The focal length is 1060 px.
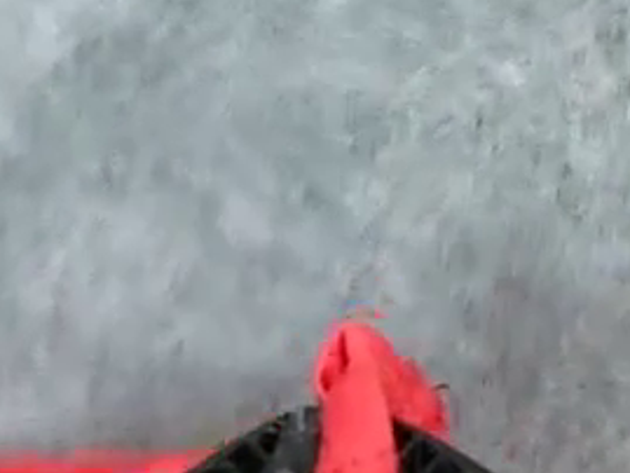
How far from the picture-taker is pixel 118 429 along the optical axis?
194mm

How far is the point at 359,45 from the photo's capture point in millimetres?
191

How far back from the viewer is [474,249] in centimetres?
19.8

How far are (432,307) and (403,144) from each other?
31 mm

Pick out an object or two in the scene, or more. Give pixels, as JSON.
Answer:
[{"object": "red shirt", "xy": [354, 399]}]

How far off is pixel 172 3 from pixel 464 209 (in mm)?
64

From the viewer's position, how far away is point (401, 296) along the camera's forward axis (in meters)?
0.20

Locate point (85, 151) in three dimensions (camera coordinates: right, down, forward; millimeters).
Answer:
(-40, -15, 188)

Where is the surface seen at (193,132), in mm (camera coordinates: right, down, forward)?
(-21, -18, 190)

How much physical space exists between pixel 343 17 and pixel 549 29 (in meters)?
0.04

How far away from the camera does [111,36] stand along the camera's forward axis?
0.611ft

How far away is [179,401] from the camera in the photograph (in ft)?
0.64

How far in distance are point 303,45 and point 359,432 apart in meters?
0.09

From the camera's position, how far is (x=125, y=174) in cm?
18.9

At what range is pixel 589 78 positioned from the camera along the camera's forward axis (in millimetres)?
197
